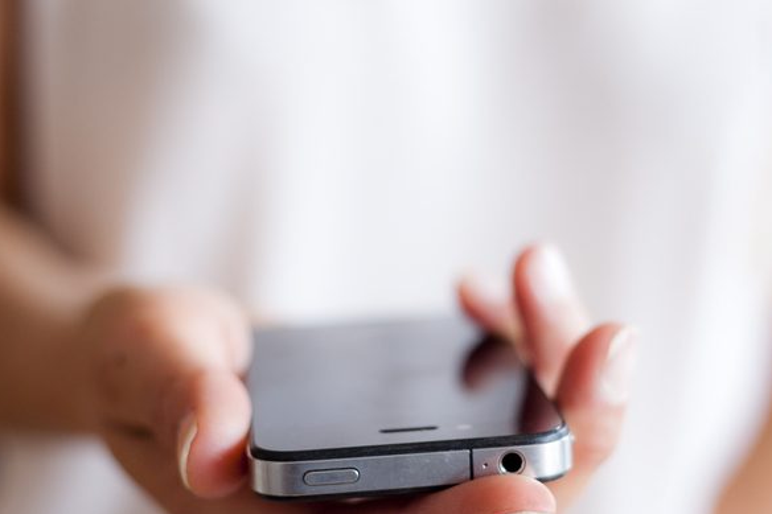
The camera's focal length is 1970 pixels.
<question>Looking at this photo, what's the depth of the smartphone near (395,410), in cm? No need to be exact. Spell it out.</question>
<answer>thirty-eight centimetres</answer>
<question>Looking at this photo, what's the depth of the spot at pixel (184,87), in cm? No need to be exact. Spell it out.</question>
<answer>fifty centimetres</answer>
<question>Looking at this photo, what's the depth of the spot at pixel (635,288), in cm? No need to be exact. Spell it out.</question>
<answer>fifty-four centimetres</answer>
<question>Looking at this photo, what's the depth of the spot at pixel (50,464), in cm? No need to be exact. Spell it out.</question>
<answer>fifty-five centimetres</answer>
